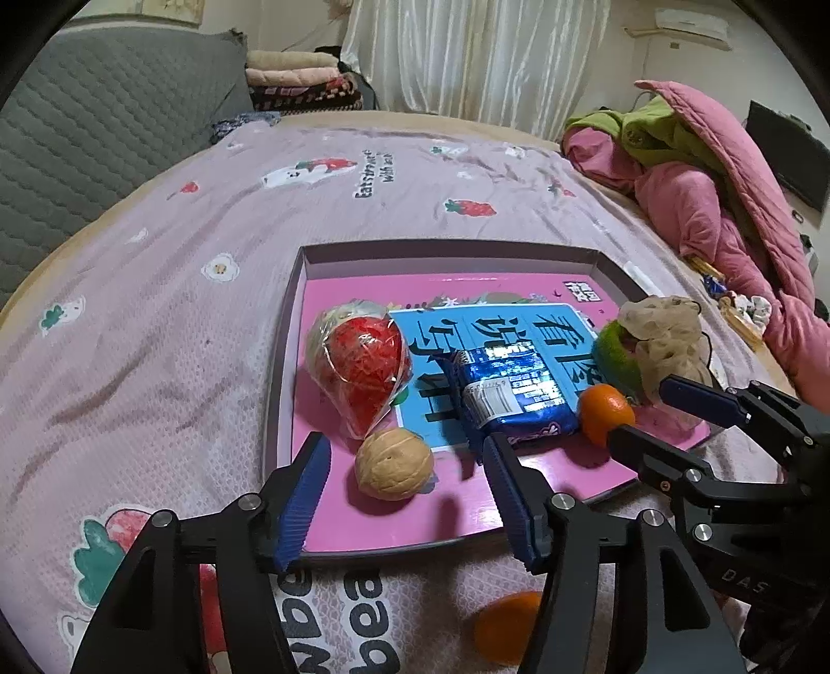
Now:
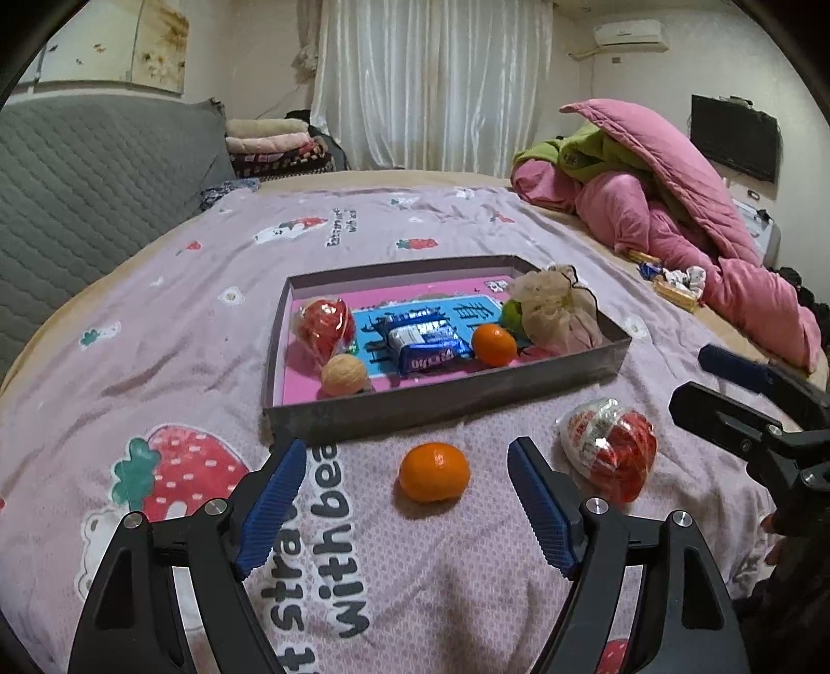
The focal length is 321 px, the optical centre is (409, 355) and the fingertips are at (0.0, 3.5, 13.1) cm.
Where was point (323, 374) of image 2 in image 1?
[362, 463]
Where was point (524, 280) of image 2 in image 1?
[648, 312]
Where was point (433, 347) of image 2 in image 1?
[534, 420]
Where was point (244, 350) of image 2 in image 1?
[231, 368]
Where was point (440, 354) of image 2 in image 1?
[541, 431]
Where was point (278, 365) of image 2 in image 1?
[283, 409]
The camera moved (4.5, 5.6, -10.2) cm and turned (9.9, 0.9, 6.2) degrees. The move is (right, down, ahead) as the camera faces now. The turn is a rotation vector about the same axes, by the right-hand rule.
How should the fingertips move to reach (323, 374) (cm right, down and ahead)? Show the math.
Same point in image 1: (362, 463)
Lens distortion: small
Without the rotation = (362, 463) rotated by (-9.9, -0.9, -6.2) degrees = (369, 535)
Shift in y = 535 − 374 = 161 px
Pixels from centre = 535 − 355 = 180 px
Depth = (focal length × move down − pixels from centre × move ahead) / shift = (321 × 5.6 − 180 × (-10.2)) / 161 = (1797.6 − (-1836)) / 161 = 3633.6 / 161 = 22.6 cm
Right of the camera = (x − centre x) × depth / focal length = (323 − 409) × 22.6 / 321 = -6.1 cm
Down from the camera = (y − centre y) × depth / focal length = (374 − 355) × 22.6 / 321 = 1.3 cm
From the fingertips = (right, down, depth) − fingertips = (-6.1, 1.3, 22.6) − (0.0, 3.5, 13.1) = (-6.1, -2.2, 9.5) cm
Between the fingers? no
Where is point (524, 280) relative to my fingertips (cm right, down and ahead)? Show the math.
Same point in image 1: (648, 312)
Lens distortion: too large to triangulate
Estimated depth ≈ 27.7 cm
Right of the camera ≈ 10.5 cm
Down from the camera ≈ -7.0 cm
From the fingertips = (right, down, depth) − fingertips = (10.5, -7.0, 27.7) − (0.0, 3.5, 13.1) = (10.5, -10.5, 14.6) cm
Between the fingers? no
